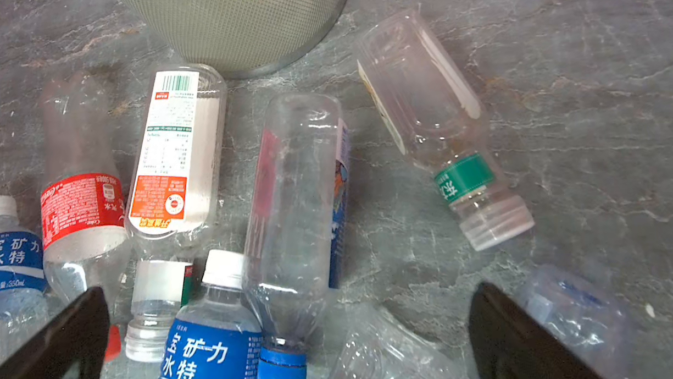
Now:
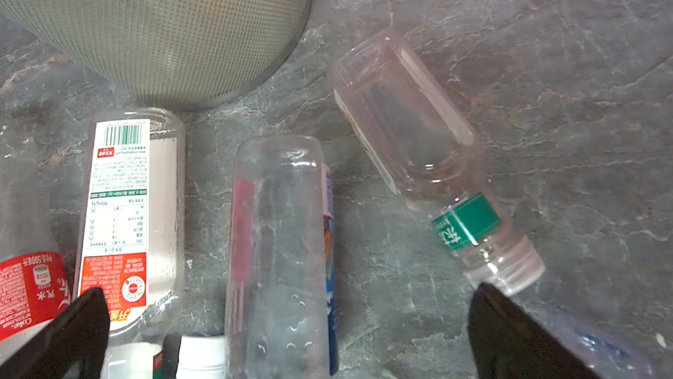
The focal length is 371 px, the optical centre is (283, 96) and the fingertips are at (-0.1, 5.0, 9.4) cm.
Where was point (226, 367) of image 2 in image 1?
[244, 280]
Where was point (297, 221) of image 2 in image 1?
[316, 176]
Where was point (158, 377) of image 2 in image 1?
[187, 286]
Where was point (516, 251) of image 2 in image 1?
[506, 204]
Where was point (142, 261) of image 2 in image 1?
[183, 184]
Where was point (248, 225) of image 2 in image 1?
[272, 172]
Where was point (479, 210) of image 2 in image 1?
[476, 167]
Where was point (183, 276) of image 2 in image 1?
[215, 212]
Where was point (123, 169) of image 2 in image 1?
[174, 109]
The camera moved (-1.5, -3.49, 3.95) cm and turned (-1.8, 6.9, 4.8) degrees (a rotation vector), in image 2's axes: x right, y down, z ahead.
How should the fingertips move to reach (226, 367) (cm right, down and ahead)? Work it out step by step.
In image 1: (244, 280)
Lens distortion: small
With the camera's turn undone = (244, 280) rotated by (1.8, -6.9, -4.8) degrees = (214, 273)
Parallax in y = 273 - 367 = -94 px
Pixels from centre = 273 - 96 = 177 px
Depth = (focal length · move down - pixels from centre · move ahead) / parallax = (371 · (-3.49) - 177 · 3.95) / (-94) = (-1294.79 - 699.15) / (-94) = -1993.94 / (-94) = 21.2 cm
Right of the camera ≈ -3.3 cm
Down from the camera ≈ 14.5 cm
From the fingertips = (right, down, depth) - fingertips = (-3.3, 14.5, 21.2) - (-0.1, 5.0, 9.4) = (-3.2, 9.5, 11.8) cm
Between the fingers? no
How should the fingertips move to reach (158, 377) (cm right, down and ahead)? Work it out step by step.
In image 1: (187, 286)
Lens distortion: small
With the camera's turn undone = (187, 286) rotated by (1.8, -6.9, -4.8) degrees = (156, 287)
Parallax in y = 287 - 377 = -90 px
Pixels from centre = 287 - 96 = 191 px
Depth = (focal length · move down - pixels from centre · move ahead) / parallax = (371 · (-3.49) - 191 · 3.95) / (-90) = (-1294.79 - 754.45) / (-90) = -2049.24 / (-90) = 22.8 cm
Right of the camera ≈ -7.7 cm
Down from the camera ≈ 16.2 cm
From the fingertips = (right, down, depth) - fingertips = (-7.7, 16.2, 22.8) - (-0.1, 5.0, 9.4) = (-7.6, 11.2, 13.4) cm
Between the fingers? no
